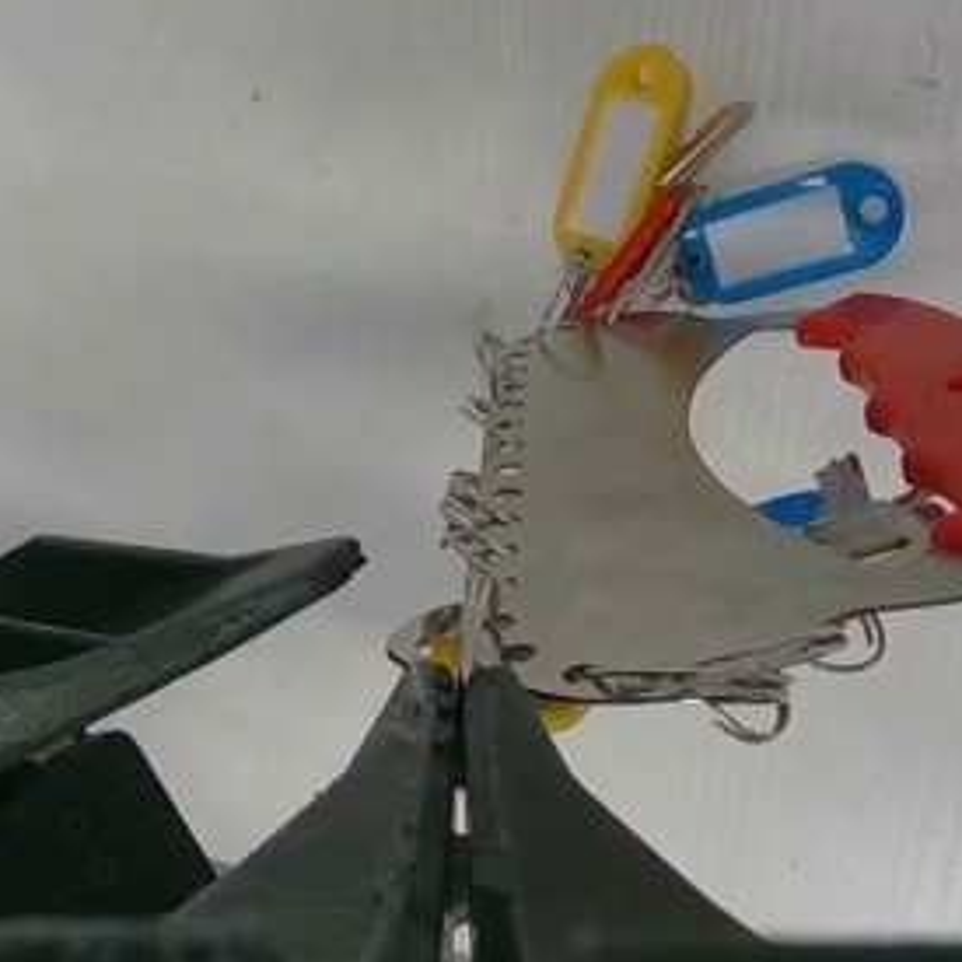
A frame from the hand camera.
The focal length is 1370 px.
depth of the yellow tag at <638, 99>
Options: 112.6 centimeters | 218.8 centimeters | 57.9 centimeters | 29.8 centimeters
29.8 centimeters

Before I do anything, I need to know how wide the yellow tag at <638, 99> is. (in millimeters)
21 millimeters

